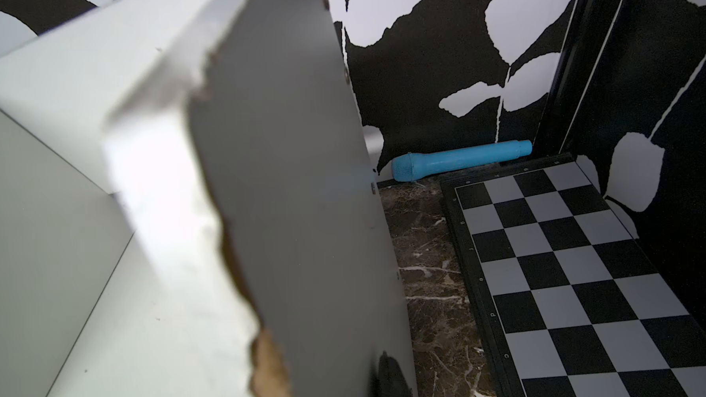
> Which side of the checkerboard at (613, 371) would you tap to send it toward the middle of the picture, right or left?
right
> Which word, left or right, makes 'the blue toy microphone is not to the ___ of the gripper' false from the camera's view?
right
